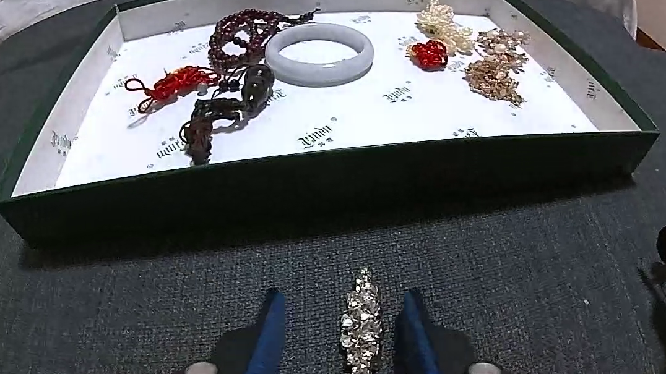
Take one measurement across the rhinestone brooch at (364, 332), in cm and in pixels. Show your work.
Physical size ≈ 1.4 cm
Opposite edges: (341, 331), (383, 333)
Size in pixels = √((383 − 341)² + (333 − 331)²) = 42 px
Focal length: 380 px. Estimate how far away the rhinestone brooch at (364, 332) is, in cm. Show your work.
Distance from the camera = focal length × physical size / size in pixels = 380 × 1.4 / 42 = 12.7 cm
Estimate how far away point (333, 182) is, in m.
0.14
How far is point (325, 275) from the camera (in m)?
0.14
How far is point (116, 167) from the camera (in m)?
0.17
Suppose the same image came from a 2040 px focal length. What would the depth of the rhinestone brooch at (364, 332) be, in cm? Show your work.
Distance from the camera = focal length × physical size / size in pixels = 2040 × 1.4 / 42 = 68.0 cm
